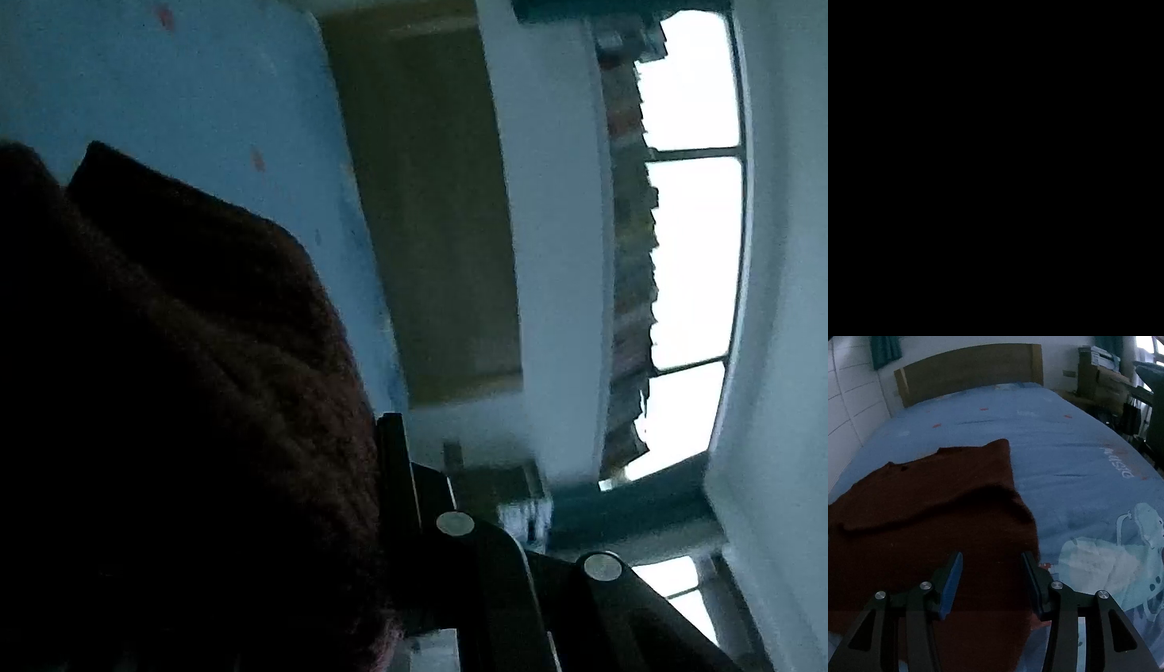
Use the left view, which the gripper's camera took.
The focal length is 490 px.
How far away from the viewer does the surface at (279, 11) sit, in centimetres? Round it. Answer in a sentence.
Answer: The distance between the lens and the surface at (279, 11) is 98 cm.
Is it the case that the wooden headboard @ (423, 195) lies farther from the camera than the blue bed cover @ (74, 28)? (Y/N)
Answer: Y
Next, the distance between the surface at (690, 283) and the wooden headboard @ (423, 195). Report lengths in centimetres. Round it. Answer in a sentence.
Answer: Going straight from the surface at (690, 283) to the wooden headboard @ (423, 195) covers 143 cm.
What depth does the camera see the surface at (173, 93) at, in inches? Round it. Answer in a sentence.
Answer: The estimated depth of the surface at (173, 93) from the camera is 18 in.
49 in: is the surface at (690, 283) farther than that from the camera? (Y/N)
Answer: Y
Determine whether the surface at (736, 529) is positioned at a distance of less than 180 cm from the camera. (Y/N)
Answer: N
